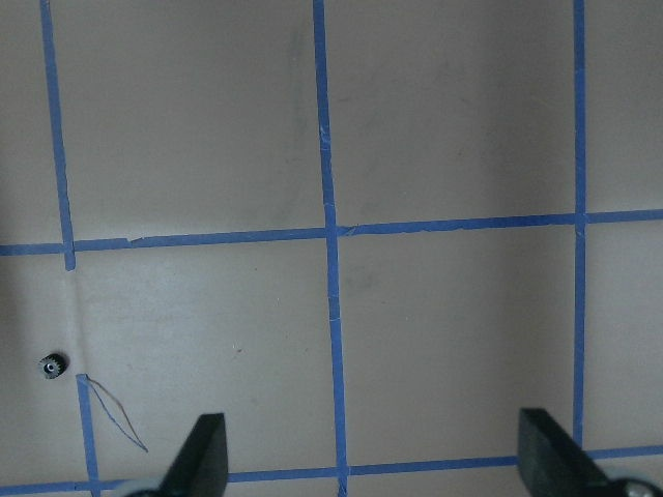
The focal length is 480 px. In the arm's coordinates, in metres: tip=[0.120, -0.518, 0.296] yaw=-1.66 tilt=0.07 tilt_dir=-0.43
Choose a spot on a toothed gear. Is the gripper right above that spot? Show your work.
Toothed gear: pixel (54, 364)
Where the gripper would land: (340, 295)
Error right in the picture ≈ -0.270 m
Error up in the picture ≈ -0.059 m
Picture right, in the arm's axes = (cos(yaw), sin(yaw)) = (cos(-1.66), sin(-1.66)) = (-0.089, -0.996)
Picture up, in the arm's axes = (-sin(yaw), cos(yaw)) = (0.996, -0.089)
Move = error right × picture right + error up × picture up = -0.270 × (-0.089, -0.996) + (-0.059) × (0.996, -0.089) = (-0.035, 0.274) m
New position = tip + move = (0.120, -0.518) + (-0.035, 0.274) = (0.085, -0.244) m
Distance to move = √((-0.035)² + 0.274²) = 0.276 m
Lined up (within 0.02 m)? 0.276 ≥ 0.02, so no
